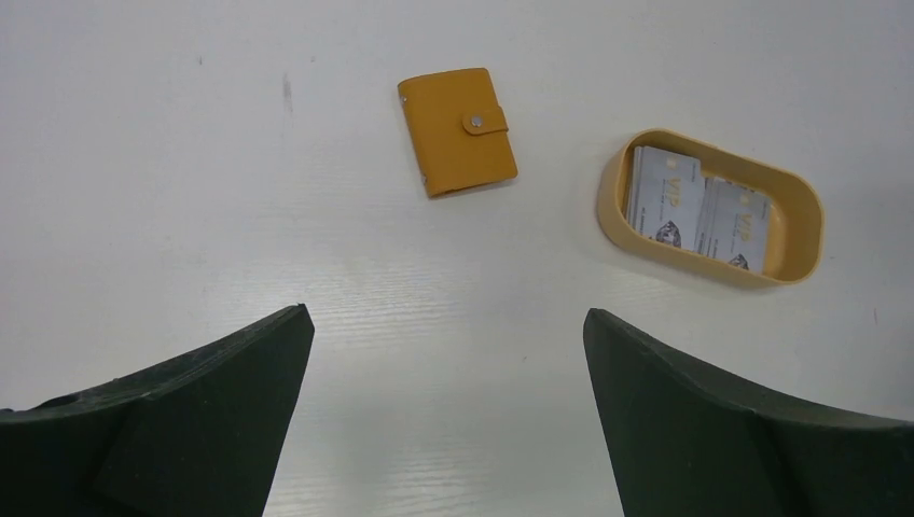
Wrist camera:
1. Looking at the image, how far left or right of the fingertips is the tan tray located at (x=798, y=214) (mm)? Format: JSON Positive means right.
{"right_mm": 303}
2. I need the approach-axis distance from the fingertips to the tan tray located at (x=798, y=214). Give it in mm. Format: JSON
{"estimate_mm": 219}
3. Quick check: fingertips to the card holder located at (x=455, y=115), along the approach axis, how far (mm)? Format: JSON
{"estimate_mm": 263}
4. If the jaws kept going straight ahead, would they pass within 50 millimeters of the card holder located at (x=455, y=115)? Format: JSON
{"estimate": false}
